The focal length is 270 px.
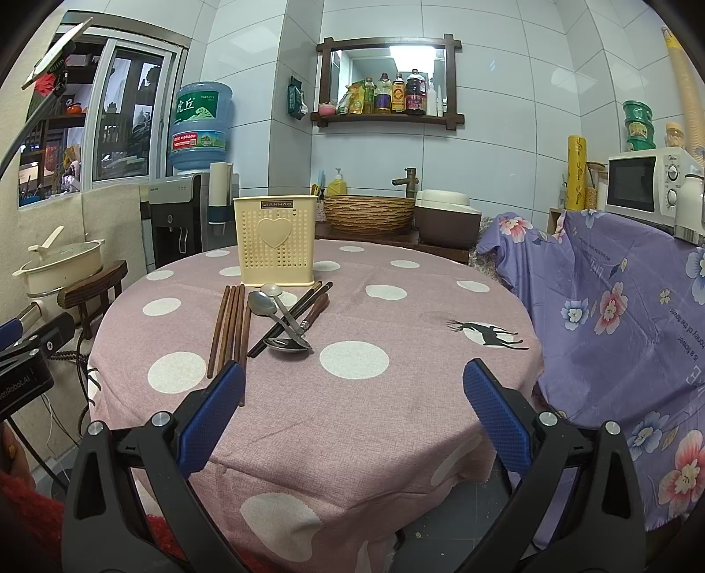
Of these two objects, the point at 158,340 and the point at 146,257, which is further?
the point at 146,257

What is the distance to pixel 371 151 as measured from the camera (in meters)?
1.256

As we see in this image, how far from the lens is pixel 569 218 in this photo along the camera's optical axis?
2.830 ft

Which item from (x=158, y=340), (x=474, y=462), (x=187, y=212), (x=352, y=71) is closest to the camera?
(x=474, y=462)

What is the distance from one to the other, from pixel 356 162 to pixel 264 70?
67.0 centimetres

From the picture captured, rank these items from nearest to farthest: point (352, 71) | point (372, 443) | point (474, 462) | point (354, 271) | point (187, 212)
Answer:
point (372, 443) → point (474, 462) → point (354, 271) → point (187, 212) → point (352, 71)

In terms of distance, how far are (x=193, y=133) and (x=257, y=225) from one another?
785mm

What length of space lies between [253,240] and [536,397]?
0.878m

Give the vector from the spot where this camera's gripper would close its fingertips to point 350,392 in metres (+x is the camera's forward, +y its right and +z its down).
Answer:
(0.097, -0.003, 0.058)

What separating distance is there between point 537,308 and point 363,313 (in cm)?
65.2

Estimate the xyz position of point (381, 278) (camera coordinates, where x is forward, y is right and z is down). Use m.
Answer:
(0.530, 0.056, -0.012)

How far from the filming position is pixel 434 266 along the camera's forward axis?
63.8 cm

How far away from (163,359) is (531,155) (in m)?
1.535

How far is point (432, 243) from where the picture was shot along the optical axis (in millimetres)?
878

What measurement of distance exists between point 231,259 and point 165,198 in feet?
1.883

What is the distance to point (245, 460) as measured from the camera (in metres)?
0.147

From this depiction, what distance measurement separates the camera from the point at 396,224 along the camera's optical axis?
988mm

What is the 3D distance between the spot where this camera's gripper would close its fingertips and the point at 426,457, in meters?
0.111

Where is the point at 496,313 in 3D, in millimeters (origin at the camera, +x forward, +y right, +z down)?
(391, 231, 46)

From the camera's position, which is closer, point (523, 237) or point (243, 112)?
point (523, 237)

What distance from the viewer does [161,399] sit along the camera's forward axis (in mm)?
182

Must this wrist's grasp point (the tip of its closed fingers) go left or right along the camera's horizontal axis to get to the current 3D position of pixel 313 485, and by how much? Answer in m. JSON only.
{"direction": "left", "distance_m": 0.027}

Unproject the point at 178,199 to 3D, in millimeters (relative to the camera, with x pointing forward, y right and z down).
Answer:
(837, -663, -325)

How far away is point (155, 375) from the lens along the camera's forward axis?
0.691 feet

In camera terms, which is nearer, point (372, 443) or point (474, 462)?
point (372, 443)

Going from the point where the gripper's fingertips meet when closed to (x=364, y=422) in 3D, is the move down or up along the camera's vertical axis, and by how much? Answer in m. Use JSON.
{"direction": "down", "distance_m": 0.070}

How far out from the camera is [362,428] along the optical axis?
185mm
